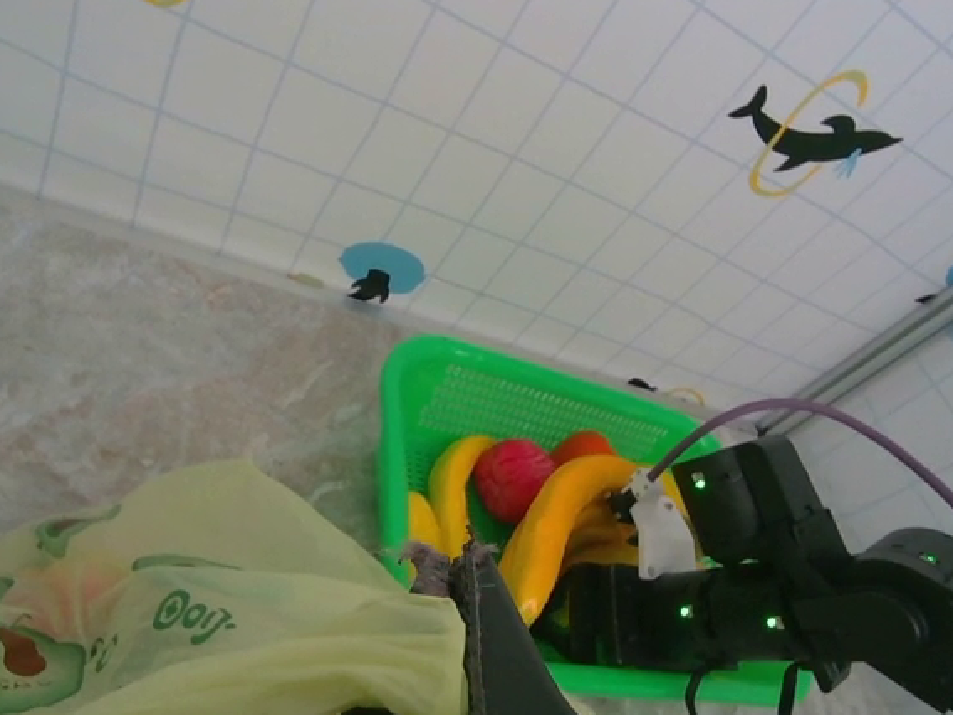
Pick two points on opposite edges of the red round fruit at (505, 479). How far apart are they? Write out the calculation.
Actual size ≈ 6.7 cm
Edge pixels: (486, 509), (530, 442)
Size in the image = √((530 - 486)² + (509 - 442)²) = 80 px
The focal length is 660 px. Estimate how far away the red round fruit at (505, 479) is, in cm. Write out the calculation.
Depth = focal length × actual size / size in the image = 660 × 6.7 / 80 = 55.3 cm
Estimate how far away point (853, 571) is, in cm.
34.0
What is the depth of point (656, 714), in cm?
53.0
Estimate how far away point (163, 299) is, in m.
0.545
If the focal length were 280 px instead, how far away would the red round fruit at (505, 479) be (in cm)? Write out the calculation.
Depth = focal length × actual size / size in the image = 280 × 6.7 / 80 = 23.4 cm
